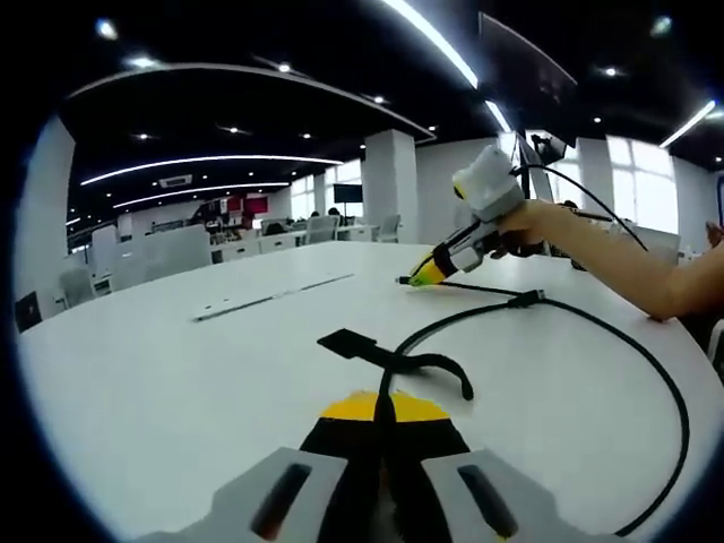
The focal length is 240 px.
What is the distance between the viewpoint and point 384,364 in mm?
170

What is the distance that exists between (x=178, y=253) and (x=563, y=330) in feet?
3.567

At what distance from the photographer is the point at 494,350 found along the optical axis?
17.5cm

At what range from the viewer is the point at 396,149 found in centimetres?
384.3

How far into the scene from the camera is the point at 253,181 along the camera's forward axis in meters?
5.096

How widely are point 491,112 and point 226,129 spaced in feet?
15.002

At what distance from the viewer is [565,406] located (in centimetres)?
9.7

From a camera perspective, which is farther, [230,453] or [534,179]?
[534,179]

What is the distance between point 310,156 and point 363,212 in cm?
204.5

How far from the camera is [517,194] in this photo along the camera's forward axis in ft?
0.753

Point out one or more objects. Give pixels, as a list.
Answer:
- charging cable (639, 346)
- white desk (170, 375)

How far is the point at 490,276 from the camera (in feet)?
1.292

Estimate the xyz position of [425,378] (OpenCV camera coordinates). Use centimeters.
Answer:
(3.1, 6.7, 15.1)

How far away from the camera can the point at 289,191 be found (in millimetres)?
5445

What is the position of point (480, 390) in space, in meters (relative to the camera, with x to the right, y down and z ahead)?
(0.064, 0.071, 0.132)

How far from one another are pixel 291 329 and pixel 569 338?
0.910ft

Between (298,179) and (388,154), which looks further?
(298,179)

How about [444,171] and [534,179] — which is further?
[444,171]
